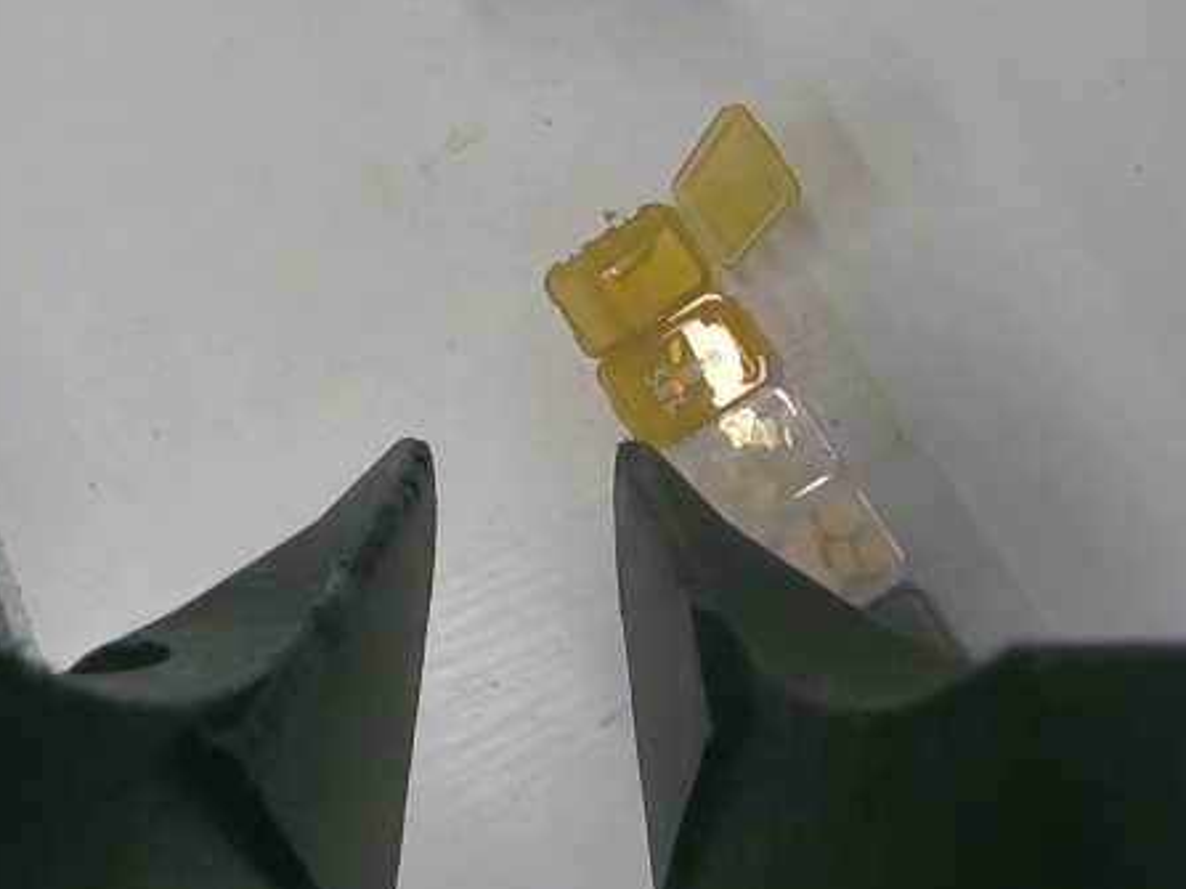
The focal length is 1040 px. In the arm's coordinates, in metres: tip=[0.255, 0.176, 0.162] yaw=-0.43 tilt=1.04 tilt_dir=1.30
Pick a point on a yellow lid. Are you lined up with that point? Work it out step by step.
Yellow lid: pixel (733, 187)
Going straight down, the gripper lands at: (668, 473)
Error right in the image ≈ 0.023 m
Error up in the image ≈ 0.070 m
Image right, in the arm's axes = (cos(yaw), sin(yaw)) = (cos(-0.43), sin(-0.43)) = (0.909, -0.417)
Image up, in the arm's axes = (-sin(yaw), cos(yaw)) = (0.417, 0.909)
Move = error right × image right + error up × image up = 0.023 × (0.909, -0.417) + 0.070 × (0.417, 0.909) = (0.050, 0.054) m
New position = tip + move = (0.255, 0.176) + (0.050, 0.054) = (0.305, 0.230) m
Distance to move = √(0.050² + 0.054²) = 0.074 m
Lined up (within 0.02 m)? 0.074 ≥ 0.02, so no
